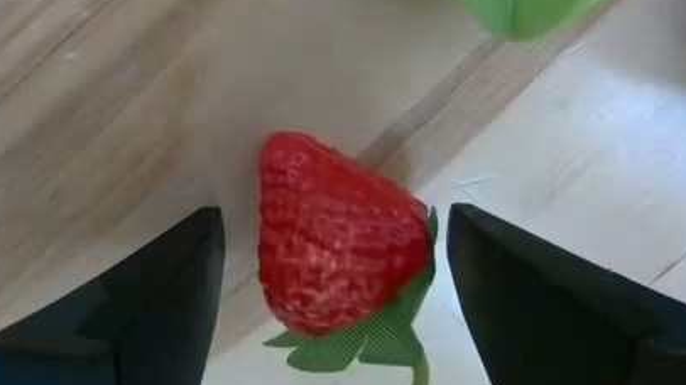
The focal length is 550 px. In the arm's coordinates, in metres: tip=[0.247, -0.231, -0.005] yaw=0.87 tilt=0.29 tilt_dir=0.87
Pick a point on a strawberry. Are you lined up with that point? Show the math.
Strawberry: pixel (330, 237)
Spot straight below the gripper: (331, 231)
Error right in the image ≈ -0.006 m
Error up in the image ≈ 0.007 m
Image right, in the arm's axes = (cos(yaw), sin(yaw)) = (cos(0.87), sin(0.87)) = (0.645, 0.764)
Image up, in the arm's axes = (-sin(yaw), cos(yaw)) = (-0.764, 0.645)
Move = error right * image right + error up * image up = -0.006 * (0.645, 0.764) + 0.007 * (-0.764, 0.645) = (-0.009, 0.000) m
New position = tip + move = (0.247, -0.231) + (-0.009, 0.000) = (0.238, -0.231) m
Distance to move = sqrt((-0.009)^2 + 0.000^2) = 0.009 m
Lined up (within 0.02 m)? 0.009 < 0.02, so yes
